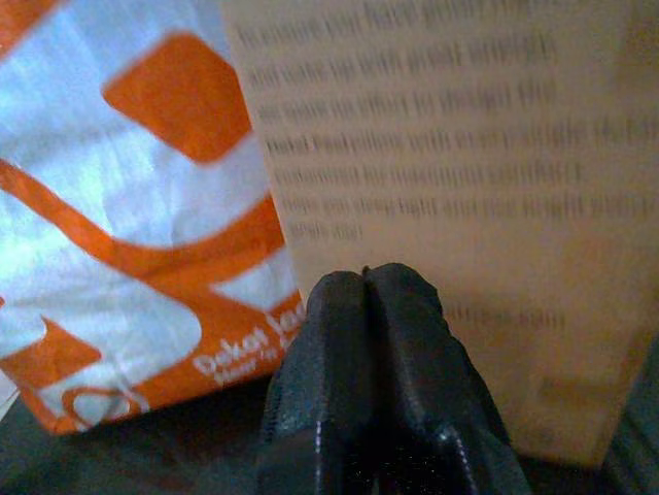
(1) Estimate how far from the lens point <531, 178> is. Round it. Spell it out.
Solution: fifteen centimetres
(2) Estimate how far from the lens point <546, 354> is. Round it. Spell it out.
Solution: nineteen centimetres
(3) Estimate how far from the lens point <90, 57> is. Round it. Spell it out.
Solution: nineteen centimetres
(4) Estimate how far from the lens point <198, 457> is. Round it. Spell it out.
Solution: thirty-one centimetres
(5) Estimate how far from the lens point <20, 264> is. Round it. Spell it out.
Solution: twenty-four centimetres
(6) Estimate how far from the lens point <78, 227> is. Round it. Spell it out.
Solution: twenty-three centimetres
(7) At what distance from the camera does point <127, 370> appear? Round it. Spell it out.
Solution: twenty-eight centimetres
(8) How long would a straight line from point <127, 370> to point <90, 57> be? Round it. Spell it out.
Solution: twenty centimetres
